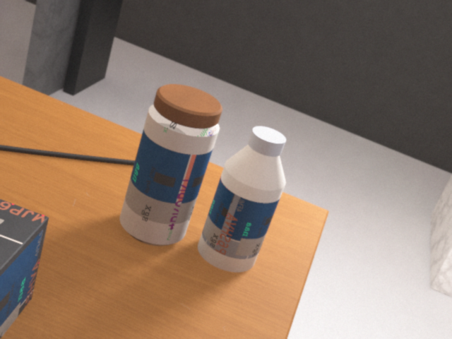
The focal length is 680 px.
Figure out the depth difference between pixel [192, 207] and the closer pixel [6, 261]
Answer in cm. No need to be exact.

Roughly 19 cm.

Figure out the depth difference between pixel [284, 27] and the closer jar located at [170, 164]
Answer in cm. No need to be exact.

Roughly 233 cm.

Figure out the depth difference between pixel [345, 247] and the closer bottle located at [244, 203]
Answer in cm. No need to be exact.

Roughly 149 cm.

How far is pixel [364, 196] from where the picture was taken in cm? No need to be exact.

Roughly 243 cm.

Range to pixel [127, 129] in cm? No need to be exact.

Roughly 80 cm.

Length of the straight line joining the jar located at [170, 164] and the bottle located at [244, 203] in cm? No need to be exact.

Roughly 7 cm.

